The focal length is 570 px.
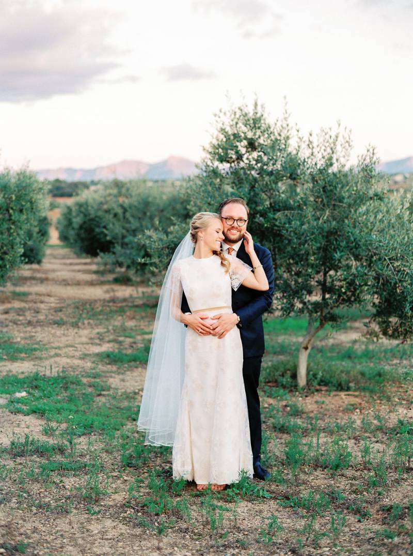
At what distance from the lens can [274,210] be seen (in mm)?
9375

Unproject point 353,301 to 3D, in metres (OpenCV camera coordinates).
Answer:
(2.35, 0.38, 9.05)

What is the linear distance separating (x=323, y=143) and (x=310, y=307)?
268cm

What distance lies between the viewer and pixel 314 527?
15.5 ft

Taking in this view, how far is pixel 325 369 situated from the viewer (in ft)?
35.0

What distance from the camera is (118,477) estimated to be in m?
5.86

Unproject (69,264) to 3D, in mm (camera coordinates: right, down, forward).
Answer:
(-9287, -927, 38312)

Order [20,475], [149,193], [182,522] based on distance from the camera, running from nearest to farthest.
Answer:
[182,522] → [20,475] → [149,193]

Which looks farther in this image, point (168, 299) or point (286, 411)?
point (286, 411)

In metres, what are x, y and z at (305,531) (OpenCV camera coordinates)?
(0.82, 2.08, 4.64)

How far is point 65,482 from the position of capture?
5.63 meters

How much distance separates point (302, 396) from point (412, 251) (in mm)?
3004

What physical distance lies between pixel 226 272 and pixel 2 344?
889 cm

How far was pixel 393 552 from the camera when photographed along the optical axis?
3.97 m

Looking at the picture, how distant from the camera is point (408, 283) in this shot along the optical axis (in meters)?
8.31

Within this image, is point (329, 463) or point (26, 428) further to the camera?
point (26, 428)

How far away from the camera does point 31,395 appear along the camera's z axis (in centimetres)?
881

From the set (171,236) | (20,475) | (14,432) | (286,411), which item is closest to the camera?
(20,475)

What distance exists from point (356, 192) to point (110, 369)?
5.67 meters

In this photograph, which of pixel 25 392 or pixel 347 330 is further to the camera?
pixel 347 330

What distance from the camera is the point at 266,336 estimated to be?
15.4m

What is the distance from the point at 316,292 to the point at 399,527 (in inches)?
214

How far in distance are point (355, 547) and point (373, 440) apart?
2962mm
